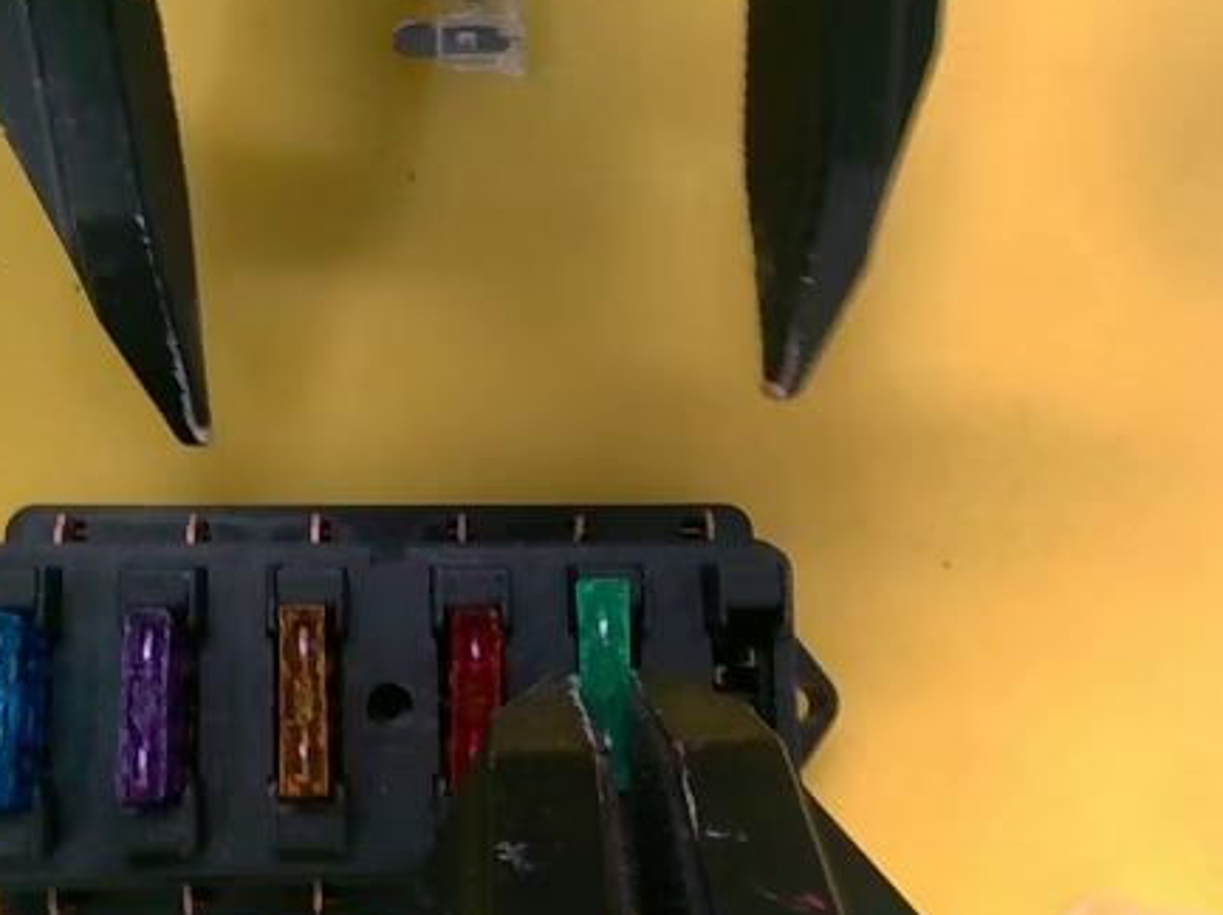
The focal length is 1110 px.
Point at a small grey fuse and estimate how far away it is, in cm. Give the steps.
Pixel: (458, 9)
Edges: (402, 7), (523, 7)
Span in the image = 523 − 402 = 121 px
Physical span ≈ 1.7 cm
Distance from the camera = focal length × physical span / span in the image = 1110 × 1.7 / 121 = 15.6 cm
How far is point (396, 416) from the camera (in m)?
0.148
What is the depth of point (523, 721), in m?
0.089
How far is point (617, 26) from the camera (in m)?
0.157
